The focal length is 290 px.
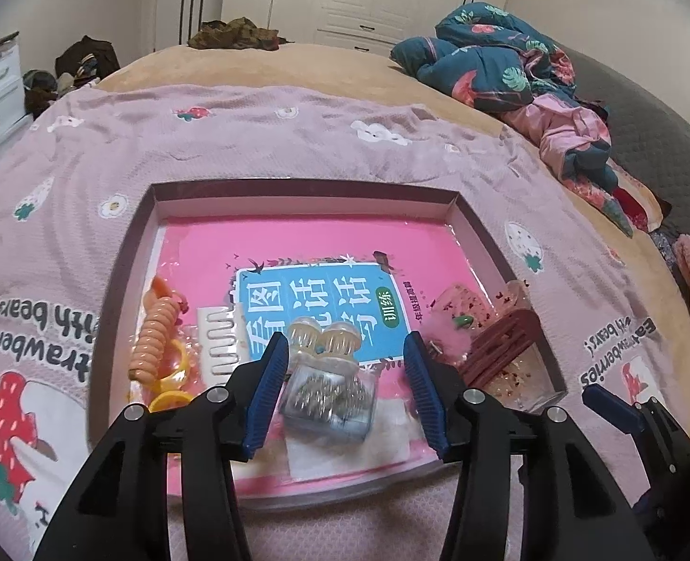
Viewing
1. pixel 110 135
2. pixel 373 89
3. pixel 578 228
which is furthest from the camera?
pixel 373 89

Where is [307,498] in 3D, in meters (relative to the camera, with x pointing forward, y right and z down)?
(0.105, -0.017, 0.100)

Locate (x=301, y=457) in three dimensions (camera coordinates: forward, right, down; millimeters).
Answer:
(133, -23, 94)

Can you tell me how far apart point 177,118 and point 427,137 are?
396 mm

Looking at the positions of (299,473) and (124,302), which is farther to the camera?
(124,302)

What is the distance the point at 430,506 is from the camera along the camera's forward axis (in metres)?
0.134

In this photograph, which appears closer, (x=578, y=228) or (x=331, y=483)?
(x=331, y=483)

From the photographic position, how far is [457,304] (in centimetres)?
18.3

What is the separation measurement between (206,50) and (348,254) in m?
1.171

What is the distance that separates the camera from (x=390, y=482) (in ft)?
0.379

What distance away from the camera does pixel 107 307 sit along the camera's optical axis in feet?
0.439

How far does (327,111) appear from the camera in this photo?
0.412 m

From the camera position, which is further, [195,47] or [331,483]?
[195,47]

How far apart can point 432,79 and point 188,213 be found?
3.508ft

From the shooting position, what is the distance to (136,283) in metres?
0.172

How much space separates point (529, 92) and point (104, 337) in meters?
1.141

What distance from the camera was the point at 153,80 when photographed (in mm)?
496

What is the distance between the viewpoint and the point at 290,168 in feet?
0.967

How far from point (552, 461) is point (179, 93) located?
0.610 metres

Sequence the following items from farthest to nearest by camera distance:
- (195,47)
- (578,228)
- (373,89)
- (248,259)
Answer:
(195,47), (373,89), (578,228), (248,259)

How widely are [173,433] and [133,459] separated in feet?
0.054

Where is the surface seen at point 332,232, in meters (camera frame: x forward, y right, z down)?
(0.258, -0.011, -0.043)

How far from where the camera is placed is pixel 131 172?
24.3cm
